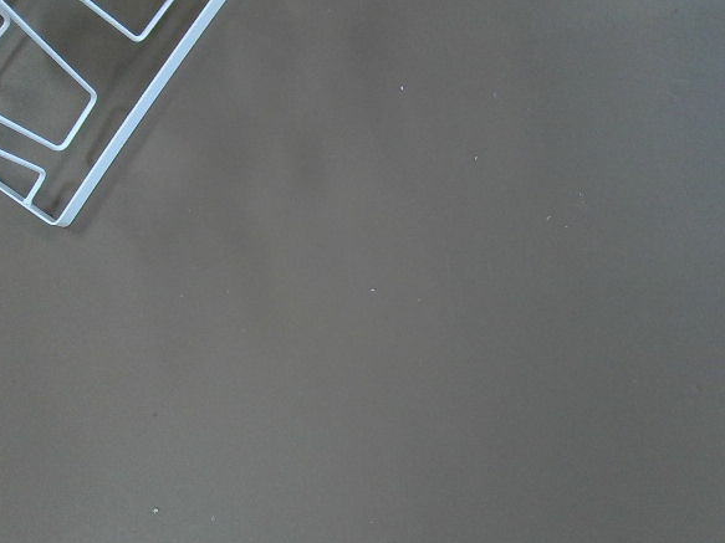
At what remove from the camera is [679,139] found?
14.83 inches

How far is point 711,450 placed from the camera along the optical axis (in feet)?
1.214

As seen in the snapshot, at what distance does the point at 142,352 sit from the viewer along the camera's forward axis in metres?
0.375

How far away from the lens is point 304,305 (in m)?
0.375

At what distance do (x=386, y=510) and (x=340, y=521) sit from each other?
0.031 m

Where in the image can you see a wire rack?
(50,91)

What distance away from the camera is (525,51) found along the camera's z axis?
379 mm

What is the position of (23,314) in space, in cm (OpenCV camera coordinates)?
(-22.5, 2.9, 37.7)

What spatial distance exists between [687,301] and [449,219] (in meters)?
0.160

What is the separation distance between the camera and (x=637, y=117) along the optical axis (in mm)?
377

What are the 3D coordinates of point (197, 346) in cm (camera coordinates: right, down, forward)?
(-10.8, 4.9, 37.5)

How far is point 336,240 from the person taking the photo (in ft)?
1.235

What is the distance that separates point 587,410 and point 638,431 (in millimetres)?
35

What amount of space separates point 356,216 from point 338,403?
0.122 m

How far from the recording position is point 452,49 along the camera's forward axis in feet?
1.245
